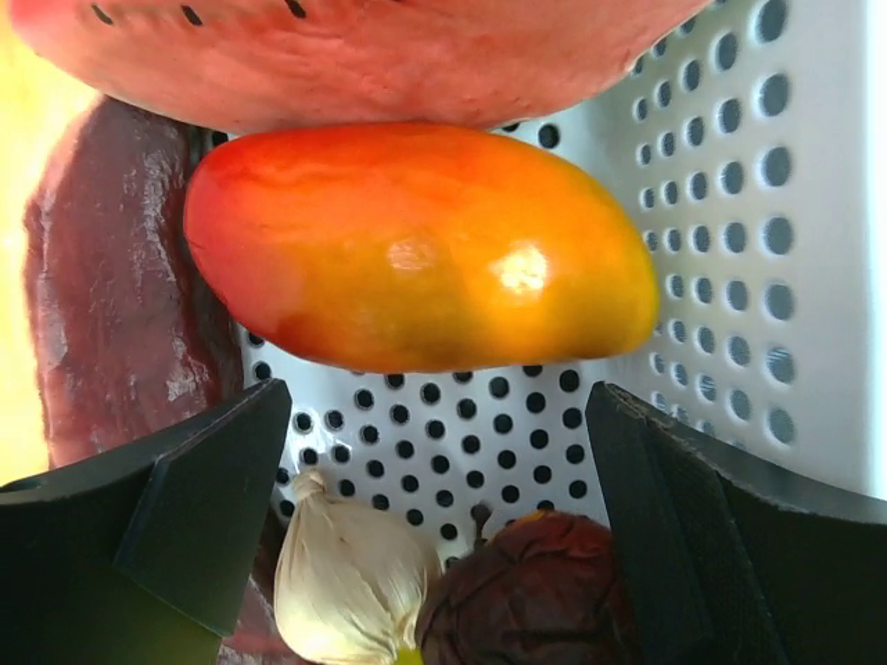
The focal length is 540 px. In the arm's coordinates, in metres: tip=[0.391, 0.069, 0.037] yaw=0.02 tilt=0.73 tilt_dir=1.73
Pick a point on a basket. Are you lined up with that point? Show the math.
Basket: at (420, 450)
Where the gripper would land if lowered straight down: (443, 382)
Gap right in the image ≈ -0.006 m
Gap up in the image ≈ -0.023 m
Image right, in the arm's axes = (cos(yaw), sin(yaw)) = (cos(0.02), sin(0.02)) = (1.000, 0.020)
Image up, in the arm's axes = (-sin(yaw), cos(yaw)) = (-0.020, 1.000)
Move = gap right × image right + gap up × image up = -0.006 × (1.000, 0.020) + (-0.023) × (-0.020, 1.000) = (-0.006, -0.023) m
New position = tip + move = (0.391, 0.069) + (-0.006, -0.023) = (0.385, 0.046) m
Length of the move = √((-0.006)² + (-0.023)²) = 0.024 m
Lined up (within 0.02 m)? 0.024 ≥ 0.02, so no
